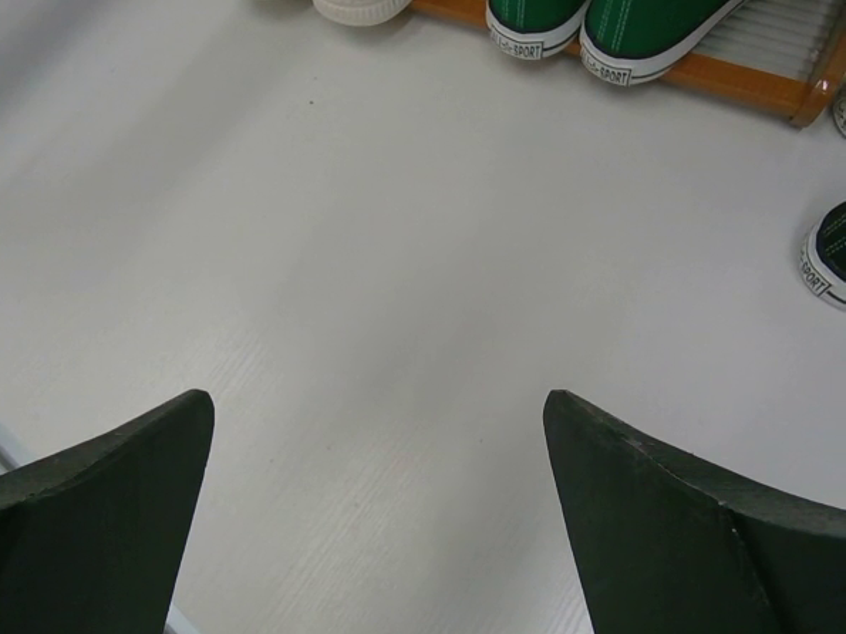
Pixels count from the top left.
Query: With the origin at the white sneaker at x=357, y=10 and x increasing to the left in the image, is the rubber sole at x=613, y=70's x coordinate positive or negative?
Result: negative
Query: If the photo were cut along a vertical line running between the rubber sole at x=613, y=70 and the white sneaker at x=357, y=10, which piece would hold the rubber sole at x=613, y=70, the left or right one?
Result: right
